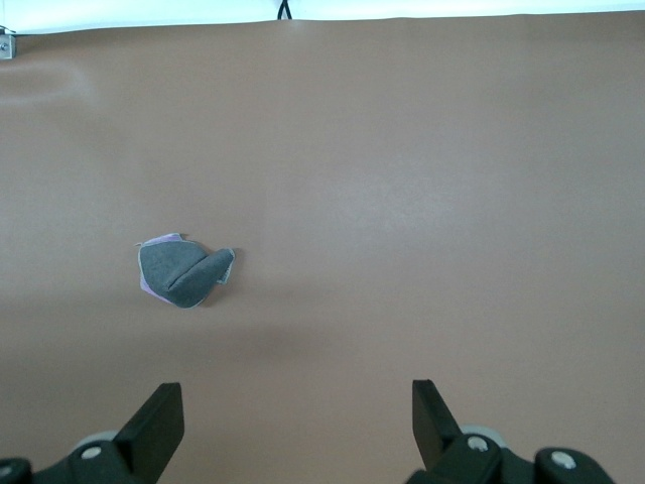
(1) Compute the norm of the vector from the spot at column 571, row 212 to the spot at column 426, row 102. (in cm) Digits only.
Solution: 29.6
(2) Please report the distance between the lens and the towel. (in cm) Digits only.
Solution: 59.0
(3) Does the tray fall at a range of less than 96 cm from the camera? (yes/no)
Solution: can't see any tray
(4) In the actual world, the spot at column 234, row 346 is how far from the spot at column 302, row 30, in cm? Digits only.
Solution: 53.4
